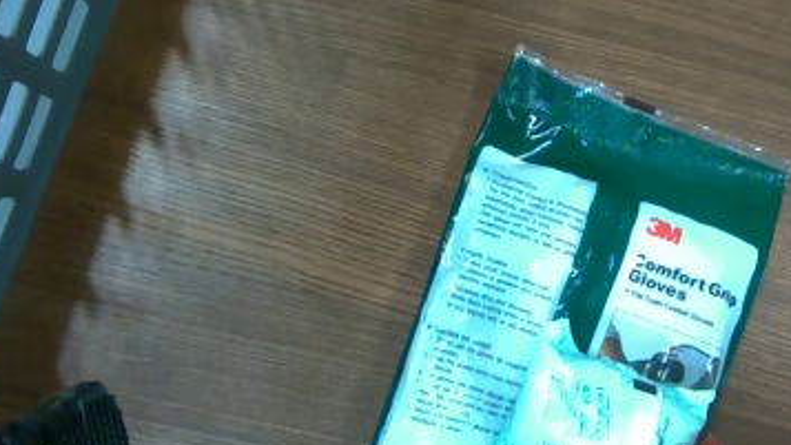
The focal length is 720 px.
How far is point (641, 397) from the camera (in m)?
0.265
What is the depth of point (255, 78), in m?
0.306
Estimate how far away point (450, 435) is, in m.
0.281
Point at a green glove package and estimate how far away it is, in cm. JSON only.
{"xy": [614, 213], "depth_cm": 30.3}
